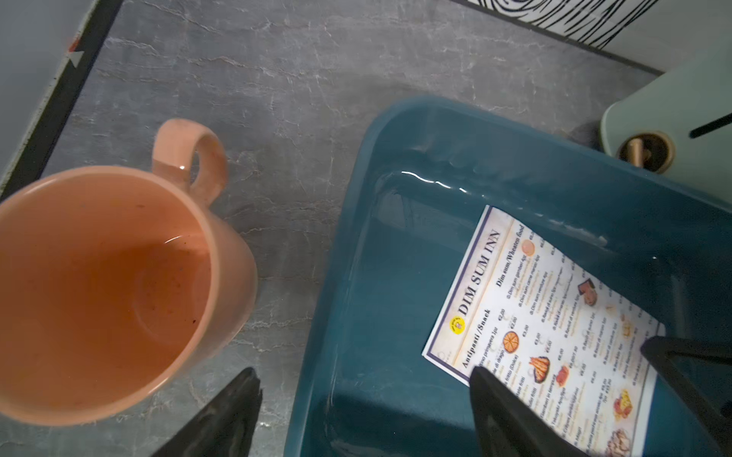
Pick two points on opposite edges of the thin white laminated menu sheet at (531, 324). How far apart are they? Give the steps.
Real size ~ 20.6 cm
Opposite edges: (454, 280), (652, 393)
Size in pixels = sqrt((652 - 454)**2 + (393 - 280)**2) = 228 px
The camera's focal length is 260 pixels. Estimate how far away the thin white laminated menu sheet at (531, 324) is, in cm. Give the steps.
Distance = focal length * real size / size in pixels = 260 * 20.6 / 228 = 23.5 cm
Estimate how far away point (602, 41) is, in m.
0.339
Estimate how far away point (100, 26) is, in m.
0.214
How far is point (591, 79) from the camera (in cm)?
30.2
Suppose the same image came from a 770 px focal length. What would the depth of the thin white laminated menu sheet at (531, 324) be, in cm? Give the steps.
Distance = focal length * real size / size in pixels = 770 * 20.6 / 228 = 69.6 cm
